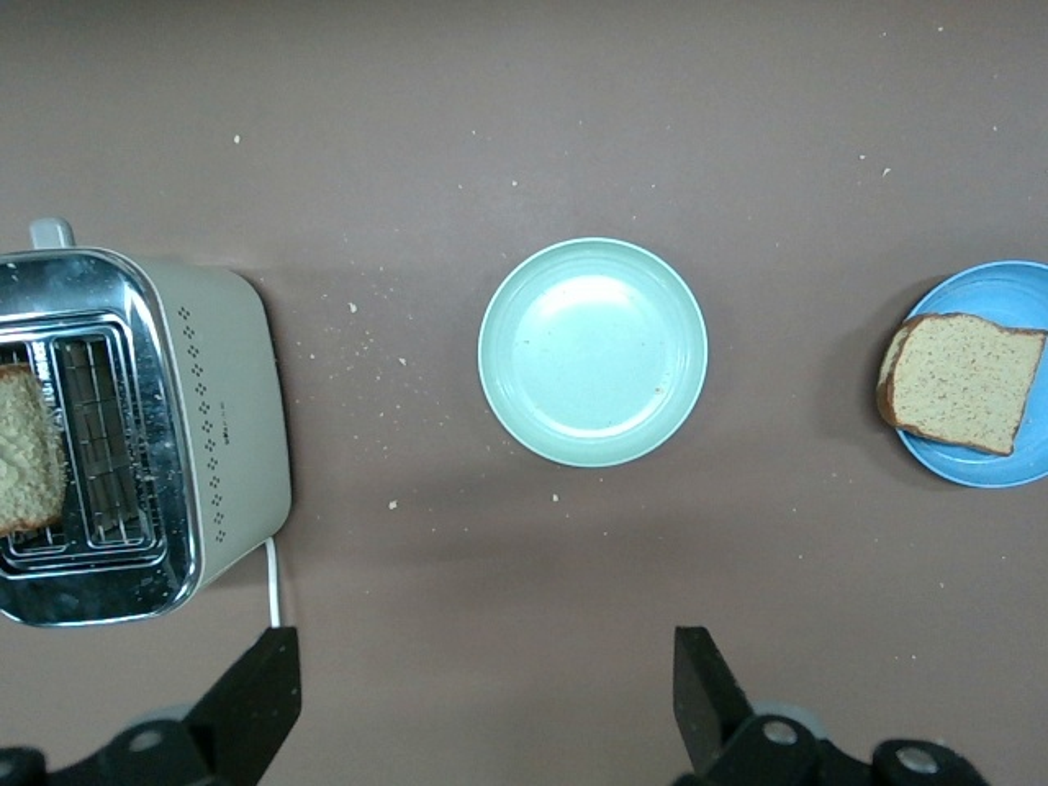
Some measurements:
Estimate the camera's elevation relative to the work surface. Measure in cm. The camera is at 57.3 cm.
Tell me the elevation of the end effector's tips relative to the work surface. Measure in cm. The tips are 41.8 cm up.
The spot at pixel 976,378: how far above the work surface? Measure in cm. Its height is 3.9 cm.
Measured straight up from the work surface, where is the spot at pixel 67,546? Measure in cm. It's 18.1 cm up.
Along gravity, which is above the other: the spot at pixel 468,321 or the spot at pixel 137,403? It's the spot at pixel 137,403.
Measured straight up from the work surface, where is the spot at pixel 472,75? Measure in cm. Its height is 0.0 cm.
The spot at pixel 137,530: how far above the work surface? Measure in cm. Its height is 17.2 cm.
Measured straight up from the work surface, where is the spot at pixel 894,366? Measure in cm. It's 5.2 cm up.
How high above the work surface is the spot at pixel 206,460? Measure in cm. Its height is 15.4 cm.
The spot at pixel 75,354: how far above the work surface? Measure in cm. It's 17.1 cm up.
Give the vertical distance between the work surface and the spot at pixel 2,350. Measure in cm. It's 17.6 cm up.
